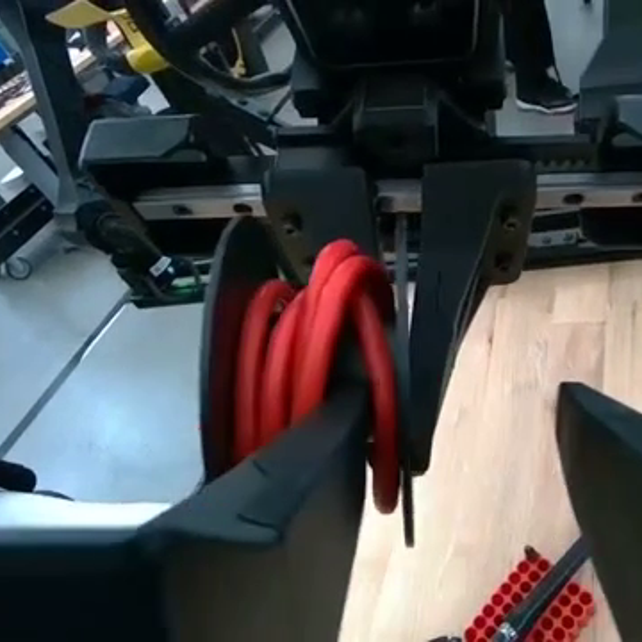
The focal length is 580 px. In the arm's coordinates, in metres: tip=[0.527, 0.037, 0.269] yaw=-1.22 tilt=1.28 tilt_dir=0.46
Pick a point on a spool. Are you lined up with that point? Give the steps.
Spool: pixel (320, 364)
Spot straight below the gripper: below the image
Error right in the image ≈ -0.019 m
Error up in the image ≈ -0.002 m
Image right, in the arm's axes = (cos(yaw), sin(yaw)) = (cos(-1.22), sin(-1.22)) = (0.344, -0.939)
Image up, in the arm's axes = (-sin(yaw), cos(yaw)) = (0.939, 0.344)
Move = error right × image right + error up × image up = -0.019 × (0.344, -0.939) + (-0.002) × (0.939, 0.344) = (-0.008, 0.017) m
Goal = tip + move = (0.527, 0.037) + (-0.008, 0.017) = (0.519, 0.054) m
Length of the move = √((-0.008)² + 0.017²) = 0.019 m
Lined up (within 0.02 m)? 0.019 < 0.02, so yes
